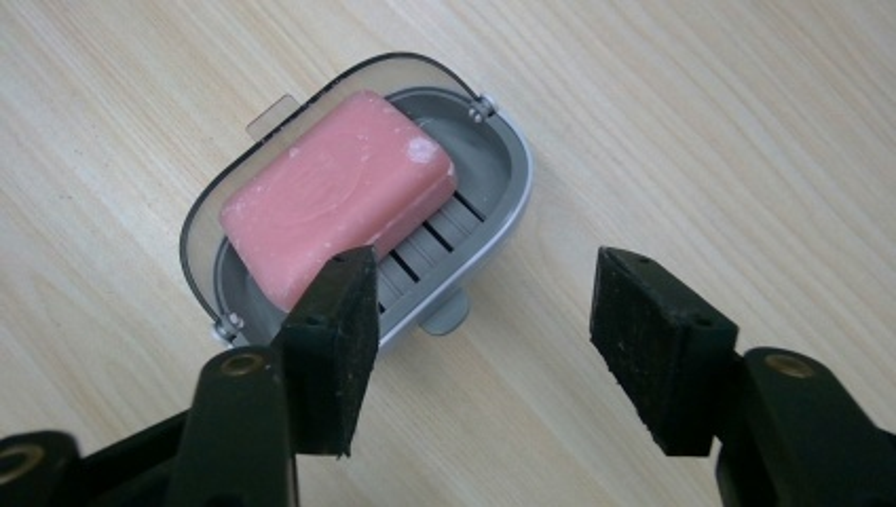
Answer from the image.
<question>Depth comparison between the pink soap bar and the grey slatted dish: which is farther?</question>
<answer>Given the pink soap bar and the grey slatted dish, the farther one from the lens is the grey slatted dish.</answer>
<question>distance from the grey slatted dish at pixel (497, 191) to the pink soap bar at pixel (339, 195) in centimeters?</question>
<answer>From the grey slatted dish to the pink soap bar it is 6.3 centimetres.</answer>
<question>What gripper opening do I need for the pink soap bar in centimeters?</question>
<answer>Edge to edge, the pink soap bar spans 5.3 centimetres.</answer>
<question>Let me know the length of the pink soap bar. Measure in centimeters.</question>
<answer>From one end to the other, the pink soap bar is roughly 7.9 centimetres.</answer>
